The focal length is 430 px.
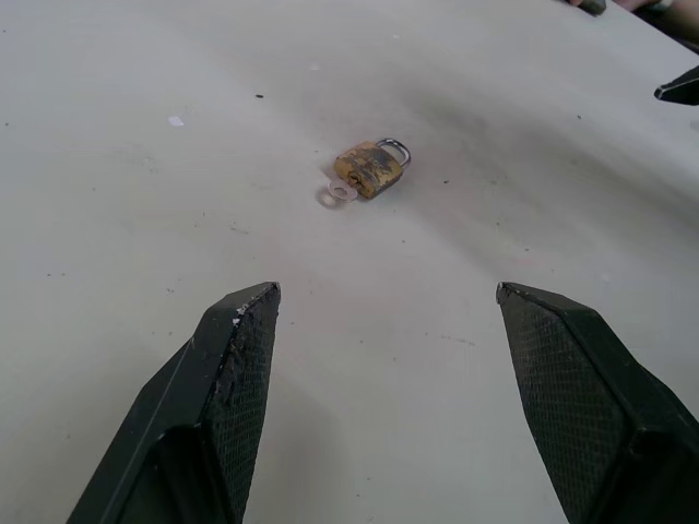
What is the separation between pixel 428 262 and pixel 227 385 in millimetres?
128

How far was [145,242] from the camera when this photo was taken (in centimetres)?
14.2

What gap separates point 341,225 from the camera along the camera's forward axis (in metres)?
0.18

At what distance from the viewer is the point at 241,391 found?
0.07 metres

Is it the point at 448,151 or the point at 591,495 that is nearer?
the point at 591,495

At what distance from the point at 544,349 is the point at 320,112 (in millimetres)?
174

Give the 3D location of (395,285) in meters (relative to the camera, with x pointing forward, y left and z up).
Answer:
(0.167, -0.017, -0.008)

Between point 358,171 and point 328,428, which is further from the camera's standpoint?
point 358,171

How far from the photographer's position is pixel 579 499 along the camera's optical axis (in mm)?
68

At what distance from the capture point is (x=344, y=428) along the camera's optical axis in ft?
0.39

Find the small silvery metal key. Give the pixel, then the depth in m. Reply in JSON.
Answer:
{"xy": [341, 194], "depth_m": 0.188}

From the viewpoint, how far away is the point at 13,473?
94 mm

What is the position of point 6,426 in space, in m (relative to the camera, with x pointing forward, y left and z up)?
(0.098, 0.080, -0.037)

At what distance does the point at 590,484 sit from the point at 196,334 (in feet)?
0.22

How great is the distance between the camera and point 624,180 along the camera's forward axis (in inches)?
11.25

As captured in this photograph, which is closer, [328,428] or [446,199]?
[328,428]

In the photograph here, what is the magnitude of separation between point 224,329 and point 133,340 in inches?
2.49

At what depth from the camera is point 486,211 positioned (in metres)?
0.21
